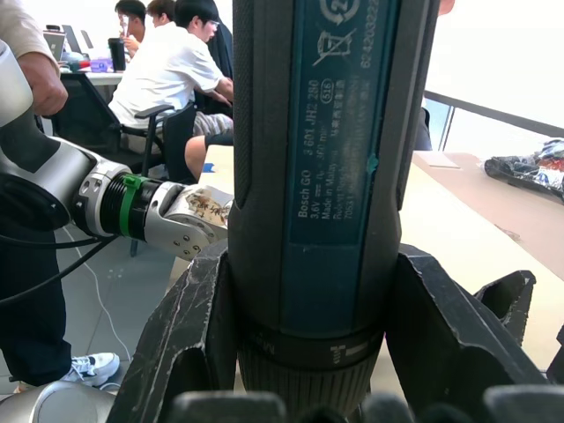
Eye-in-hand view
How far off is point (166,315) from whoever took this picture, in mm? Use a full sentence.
From where the picture was taken, point (166,315) is about 62mm away.
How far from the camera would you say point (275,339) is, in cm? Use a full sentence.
The distance from the camera to point (275,339) is 7.3cm.
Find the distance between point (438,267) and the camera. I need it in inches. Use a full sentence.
In camera coordinates, point (438,267) has a depth of 2.8in.
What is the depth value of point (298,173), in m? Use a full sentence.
Point (298,173) is at a depth of 0.060m.
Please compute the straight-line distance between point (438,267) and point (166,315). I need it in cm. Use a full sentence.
The actual distance between point (438,267) and point (166,315) is close to 5.4cm.
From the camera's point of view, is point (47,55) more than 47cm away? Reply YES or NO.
YES
